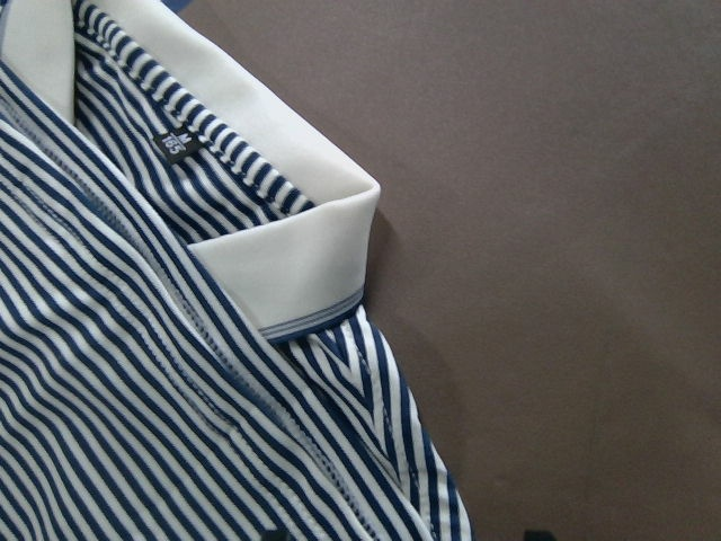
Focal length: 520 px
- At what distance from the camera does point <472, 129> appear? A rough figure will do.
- 18 centimetres or so.
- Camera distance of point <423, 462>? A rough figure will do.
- Close to 17 centimetres.
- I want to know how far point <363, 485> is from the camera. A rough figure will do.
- Estimated at 17 centimetres.
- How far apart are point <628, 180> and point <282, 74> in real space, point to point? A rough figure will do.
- I'd say 13 centimetres.
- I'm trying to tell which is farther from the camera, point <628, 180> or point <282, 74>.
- The more distant is point <282, 74>.
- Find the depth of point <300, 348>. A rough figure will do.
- I'd say 17 centimetres.
